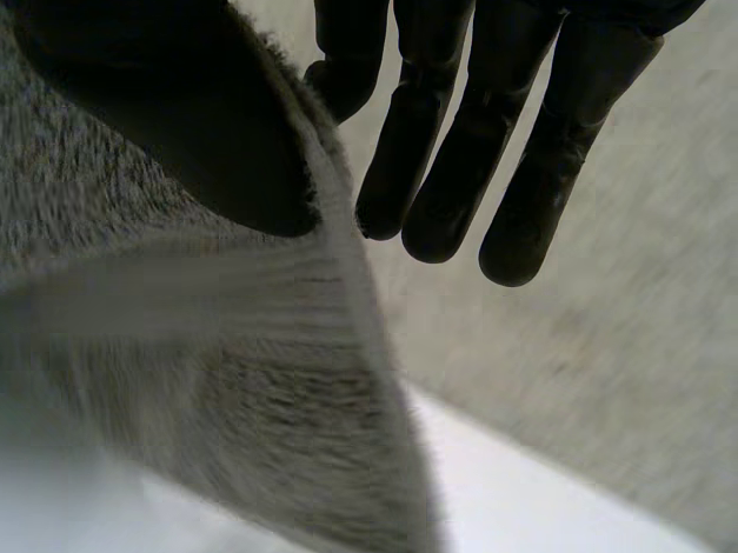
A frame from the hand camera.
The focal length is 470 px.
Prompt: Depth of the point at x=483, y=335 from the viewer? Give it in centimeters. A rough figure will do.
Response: 55 centimeters.

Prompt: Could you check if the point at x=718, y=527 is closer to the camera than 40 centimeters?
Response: No.

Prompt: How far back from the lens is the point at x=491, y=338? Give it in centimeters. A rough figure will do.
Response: 55 centimeters.

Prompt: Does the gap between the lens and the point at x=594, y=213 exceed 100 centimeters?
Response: No.

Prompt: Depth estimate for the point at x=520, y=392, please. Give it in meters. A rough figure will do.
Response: 0.55 meters.

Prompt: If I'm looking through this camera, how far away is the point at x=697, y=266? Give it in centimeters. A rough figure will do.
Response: 49 centimeters.

